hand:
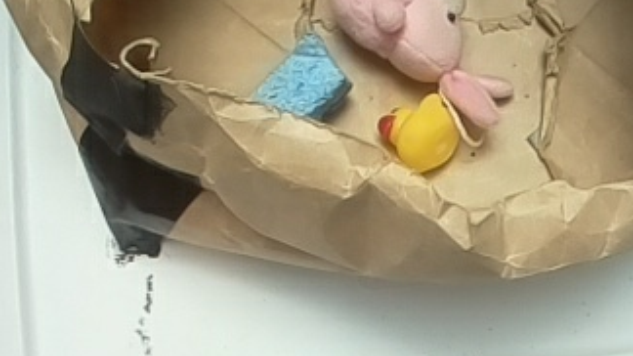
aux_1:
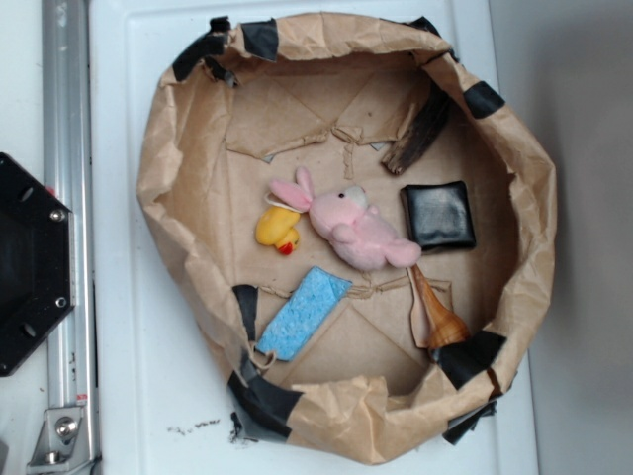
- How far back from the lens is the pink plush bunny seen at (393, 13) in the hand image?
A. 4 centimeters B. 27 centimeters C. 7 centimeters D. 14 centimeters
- B
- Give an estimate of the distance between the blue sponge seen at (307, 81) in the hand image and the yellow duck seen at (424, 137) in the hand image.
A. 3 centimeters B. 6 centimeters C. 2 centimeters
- B
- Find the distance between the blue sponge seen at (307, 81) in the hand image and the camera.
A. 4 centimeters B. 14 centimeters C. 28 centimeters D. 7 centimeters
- C
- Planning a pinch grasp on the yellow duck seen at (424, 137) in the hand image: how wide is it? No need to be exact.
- 3 centimeters
